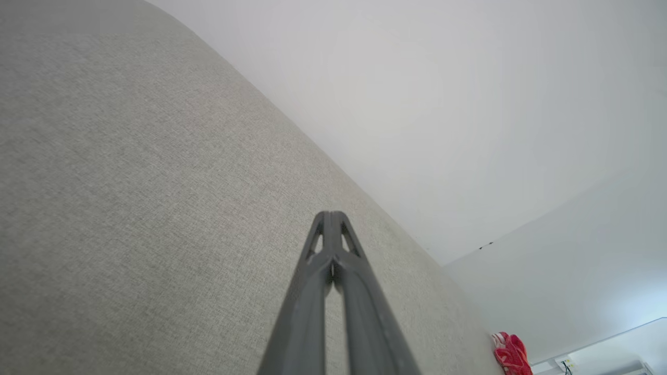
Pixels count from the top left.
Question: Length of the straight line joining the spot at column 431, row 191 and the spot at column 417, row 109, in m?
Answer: They're about 0.252m apart.

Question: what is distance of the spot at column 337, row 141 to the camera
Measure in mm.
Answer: The camera is 673mm from the spot at column 337, row 141.

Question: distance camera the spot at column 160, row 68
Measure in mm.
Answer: 289mm or so.

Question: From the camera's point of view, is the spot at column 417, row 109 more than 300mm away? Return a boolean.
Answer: true

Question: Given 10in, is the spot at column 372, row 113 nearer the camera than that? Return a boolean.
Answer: false

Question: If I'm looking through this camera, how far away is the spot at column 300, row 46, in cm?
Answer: 56.1cm or so.

